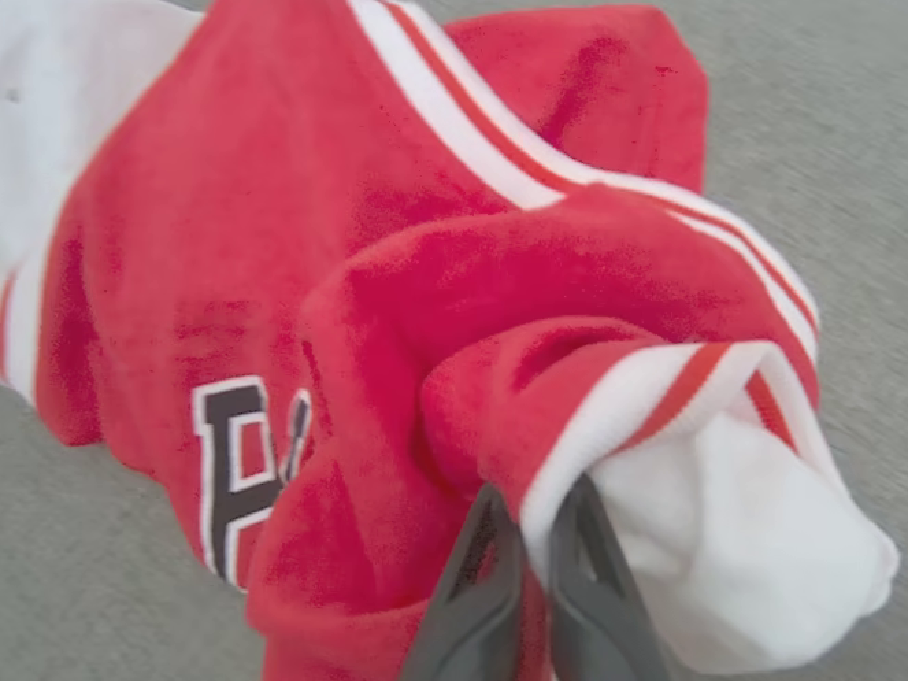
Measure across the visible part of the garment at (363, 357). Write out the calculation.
Physical size ≈ 18.6 cm
Edge pixels: (167, 491), (701, 129)
Apparent size = √((701 − 167)² + (491 − 129)²) = 645 px
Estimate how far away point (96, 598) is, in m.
0.184
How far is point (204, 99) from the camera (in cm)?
15.9
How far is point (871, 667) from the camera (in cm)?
16.6
